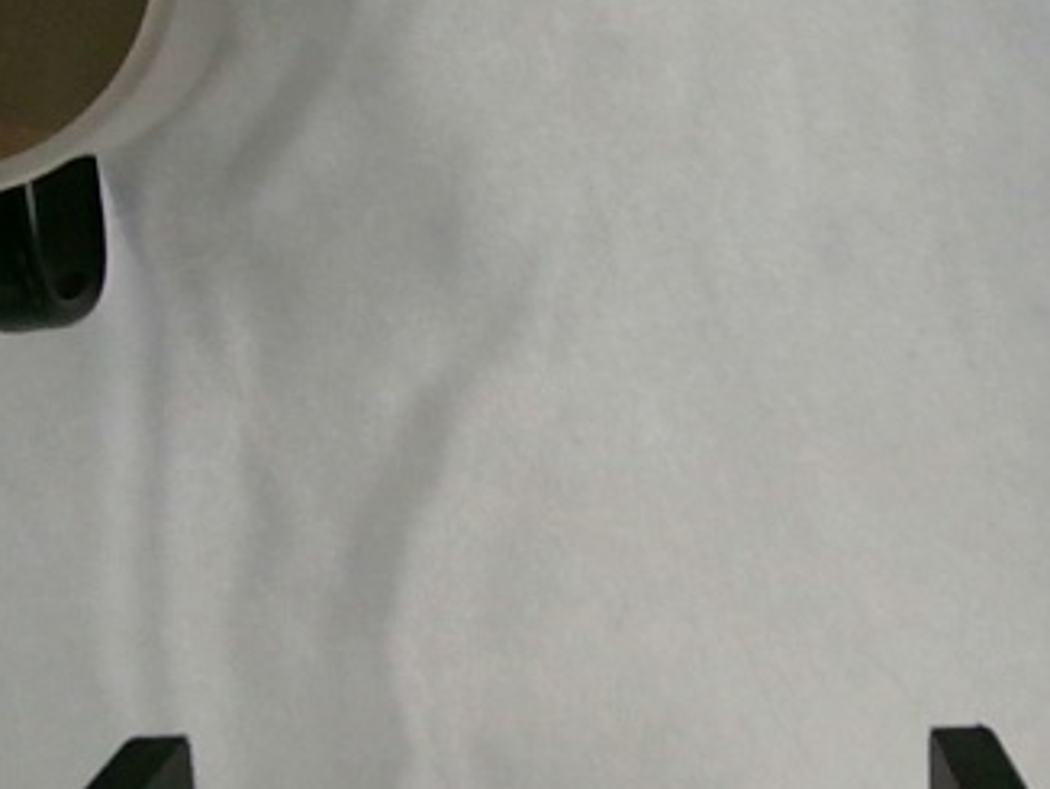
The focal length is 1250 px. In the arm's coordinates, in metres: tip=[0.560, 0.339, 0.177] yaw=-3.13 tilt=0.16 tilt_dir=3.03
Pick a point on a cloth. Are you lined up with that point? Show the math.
Cloth: pixel (774, 281)
Going straight down, the gripper lands at: (495, 428)
Gap right in the picture ≈ 0.077 m
Gap up in the picture ≈ 0.037 m
Picture right, in the arm's axes = (cos(yaw), sin(yaw)) = (cos(-3.13), sin(-3.13)) = (-1.000, -0.012)
Picture up, in the arm's axes = (-sin(yaw), cos(yaw)) = (0.012, -1.000)
Move = gap right × picture right + gap up × picture up = 0.077 × (-1.000, -0.012) + 0.037 × (0.012, -1.000) = (-0.077, -0.038) m
Target = tip + move = (0.560, 0.339) + (-0.077, -0.038) = (0.483, 0.301) m
Distance to move = √((-0.077)² + (-0.038)²) = 0.086 m
Lined up (within 0.02 m)? 0.086 ≥ 0.02, so no
